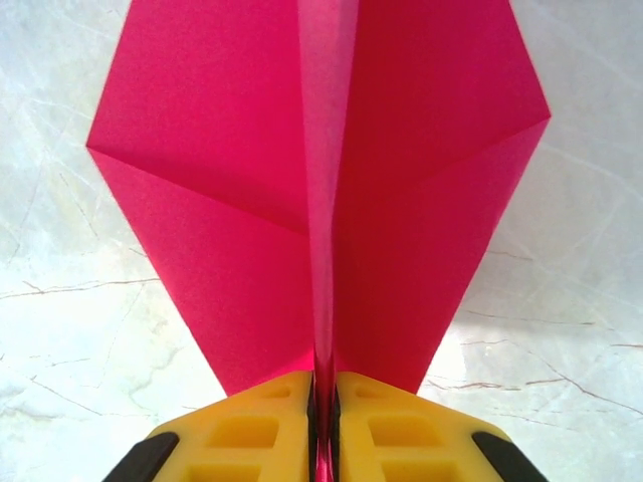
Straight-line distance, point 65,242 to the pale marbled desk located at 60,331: 35 millimetres.
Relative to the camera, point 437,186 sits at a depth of 80 millimetres.
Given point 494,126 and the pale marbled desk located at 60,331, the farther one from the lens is the pale marbled desk located at 60,331.
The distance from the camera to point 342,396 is 75 millimetres.
